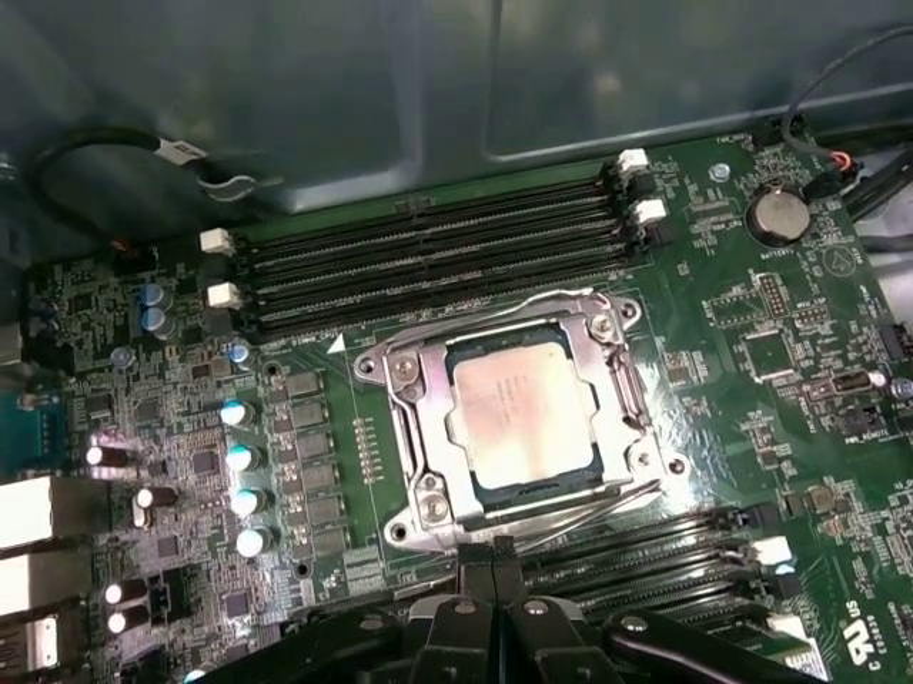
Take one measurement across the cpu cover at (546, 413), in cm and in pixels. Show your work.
Physical size ≈ 8.3 cm
Endpoints: (400, 451), (641, 389)
Apparent size = √((641 − 400)² + (451 − 389)²) = 249 px
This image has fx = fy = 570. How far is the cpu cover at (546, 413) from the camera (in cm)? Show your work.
Distance = focal length × physical size ÷ apparent size = 570 × 8.3 ÷ 249 = 19.0 cm
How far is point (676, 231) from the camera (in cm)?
21.1
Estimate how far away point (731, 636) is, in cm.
16.1
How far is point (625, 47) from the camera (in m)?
0.166
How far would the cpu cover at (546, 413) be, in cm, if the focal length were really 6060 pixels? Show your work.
Distance = focal length × physical size ÷ apparent size = 6060 × 8.3 ÷ 249 = 202.0 cm
